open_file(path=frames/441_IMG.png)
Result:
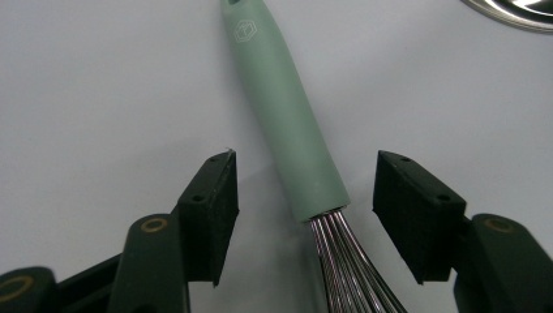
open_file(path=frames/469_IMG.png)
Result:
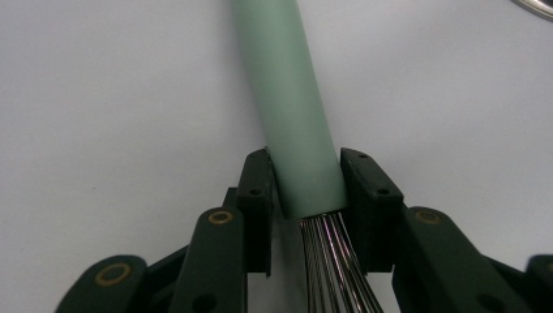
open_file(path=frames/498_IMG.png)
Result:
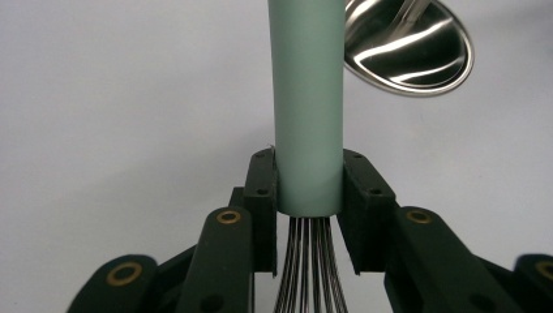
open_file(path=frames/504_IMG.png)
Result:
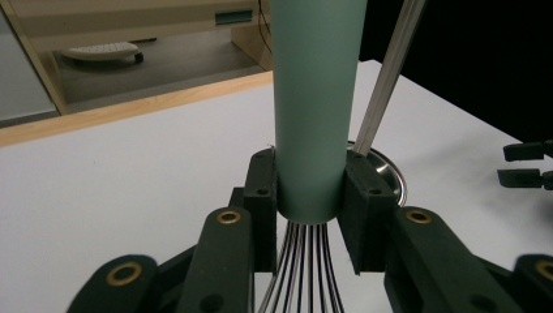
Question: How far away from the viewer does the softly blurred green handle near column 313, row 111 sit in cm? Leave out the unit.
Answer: 7.6

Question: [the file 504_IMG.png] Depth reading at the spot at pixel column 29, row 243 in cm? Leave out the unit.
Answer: 27.3

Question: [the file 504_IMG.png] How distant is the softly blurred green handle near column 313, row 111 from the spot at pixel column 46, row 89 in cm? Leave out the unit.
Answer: 163.5

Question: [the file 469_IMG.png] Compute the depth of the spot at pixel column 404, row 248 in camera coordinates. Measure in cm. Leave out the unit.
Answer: 6.8

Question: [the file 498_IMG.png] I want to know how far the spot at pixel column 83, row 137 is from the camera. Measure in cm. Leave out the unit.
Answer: 19.0

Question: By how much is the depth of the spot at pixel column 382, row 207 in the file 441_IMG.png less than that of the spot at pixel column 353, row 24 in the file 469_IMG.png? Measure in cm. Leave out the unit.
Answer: 3.5

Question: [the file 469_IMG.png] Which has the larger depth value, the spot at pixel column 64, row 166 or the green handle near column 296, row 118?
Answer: spot at pixel column 64, row 166

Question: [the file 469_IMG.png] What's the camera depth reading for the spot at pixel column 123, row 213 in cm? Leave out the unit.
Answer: 10.7

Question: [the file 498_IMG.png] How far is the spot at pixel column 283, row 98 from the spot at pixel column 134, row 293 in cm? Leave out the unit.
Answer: 6.0

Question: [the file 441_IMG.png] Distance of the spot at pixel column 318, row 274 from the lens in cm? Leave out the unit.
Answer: 12.4

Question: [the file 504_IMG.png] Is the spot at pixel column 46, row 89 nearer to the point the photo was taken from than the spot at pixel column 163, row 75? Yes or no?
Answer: yes

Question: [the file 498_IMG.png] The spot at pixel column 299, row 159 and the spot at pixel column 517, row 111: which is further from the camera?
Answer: spot at pixel column 517, row 111

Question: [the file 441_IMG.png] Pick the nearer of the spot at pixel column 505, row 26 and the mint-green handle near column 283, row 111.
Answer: mint-green handle near column 283, row 111

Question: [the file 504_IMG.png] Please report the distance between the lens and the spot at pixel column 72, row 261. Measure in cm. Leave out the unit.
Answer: 26.4

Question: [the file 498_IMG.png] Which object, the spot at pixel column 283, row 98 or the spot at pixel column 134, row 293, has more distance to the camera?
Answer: spot at pixel column 283, row 98

